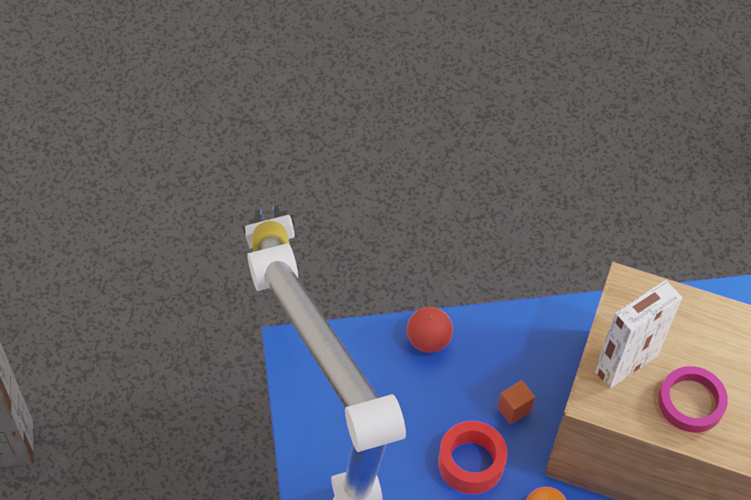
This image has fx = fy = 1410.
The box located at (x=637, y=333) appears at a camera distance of 2.06 meters.
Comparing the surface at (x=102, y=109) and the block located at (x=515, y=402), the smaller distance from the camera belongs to the block located at (x=515, y=402).
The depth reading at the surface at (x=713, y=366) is 2.21 meters.
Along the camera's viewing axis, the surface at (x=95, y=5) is 3.94 meters out.
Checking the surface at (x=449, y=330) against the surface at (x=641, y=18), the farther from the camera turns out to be the surface at (x=641, y=18).
